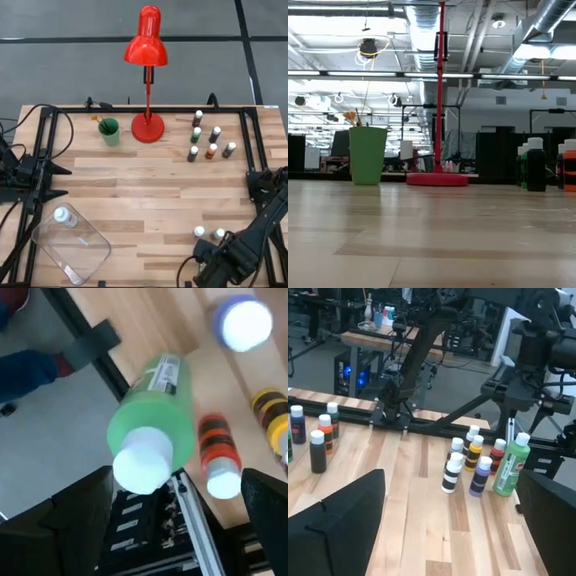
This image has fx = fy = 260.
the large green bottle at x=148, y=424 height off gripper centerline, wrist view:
Up by 0.013 m.
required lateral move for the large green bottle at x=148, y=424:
Left.
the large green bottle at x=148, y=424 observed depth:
0.134 m.
